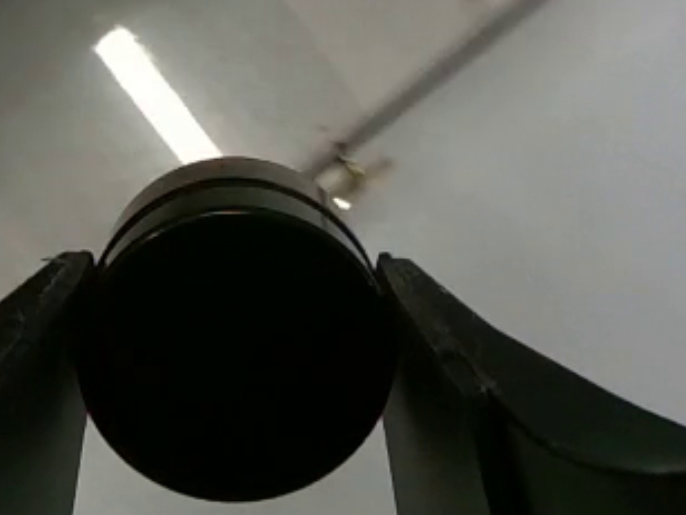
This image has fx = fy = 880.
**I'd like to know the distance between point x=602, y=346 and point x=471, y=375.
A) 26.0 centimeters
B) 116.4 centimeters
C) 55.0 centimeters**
A)

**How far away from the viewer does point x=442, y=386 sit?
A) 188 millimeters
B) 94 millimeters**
B)

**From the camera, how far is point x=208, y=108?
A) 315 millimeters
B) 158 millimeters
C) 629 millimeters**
A)

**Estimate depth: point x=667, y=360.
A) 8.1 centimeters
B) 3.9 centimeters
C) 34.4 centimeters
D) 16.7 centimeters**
C)

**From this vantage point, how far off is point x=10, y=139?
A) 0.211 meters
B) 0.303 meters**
B)

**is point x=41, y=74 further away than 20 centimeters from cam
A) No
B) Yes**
B)

